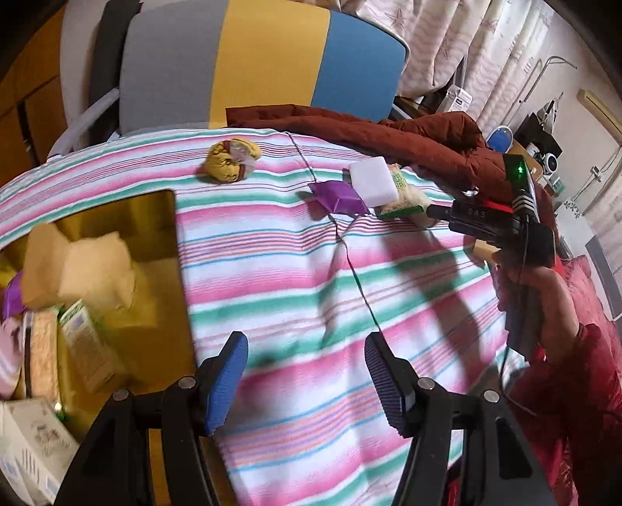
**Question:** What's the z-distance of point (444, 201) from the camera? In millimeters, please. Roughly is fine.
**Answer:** 417 mm

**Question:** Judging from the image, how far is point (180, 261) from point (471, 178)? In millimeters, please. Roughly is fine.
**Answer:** 531 mm

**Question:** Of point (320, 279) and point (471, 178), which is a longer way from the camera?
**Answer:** Point (471, 178)

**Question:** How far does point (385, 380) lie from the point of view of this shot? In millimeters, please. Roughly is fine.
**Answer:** 84 mm

